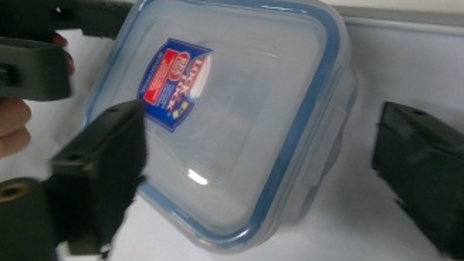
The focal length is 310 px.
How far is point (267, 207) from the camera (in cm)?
9.4
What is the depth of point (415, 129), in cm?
7.7
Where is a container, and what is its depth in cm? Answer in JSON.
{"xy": [230, 58], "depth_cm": 11.9}
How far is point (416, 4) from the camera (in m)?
0.122
